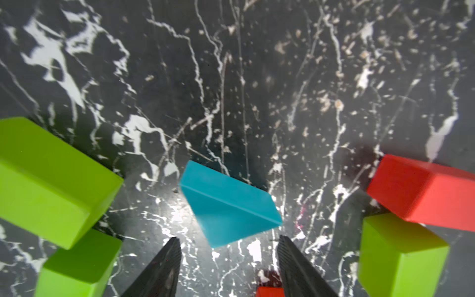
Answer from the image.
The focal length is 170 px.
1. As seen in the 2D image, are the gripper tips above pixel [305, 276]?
Yes.
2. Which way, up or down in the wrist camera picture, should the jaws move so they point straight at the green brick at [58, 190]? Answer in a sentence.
Shift up, then it points at the green brick at [58, 190].
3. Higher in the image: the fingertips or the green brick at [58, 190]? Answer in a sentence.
In the image, the green brick at [58, 190] appears higher than the fingertips.
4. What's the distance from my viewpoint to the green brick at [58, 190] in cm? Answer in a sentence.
The depth is 7.6 cm.
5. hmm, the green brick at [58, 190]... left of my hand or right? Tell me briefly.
Left, judging by the image.
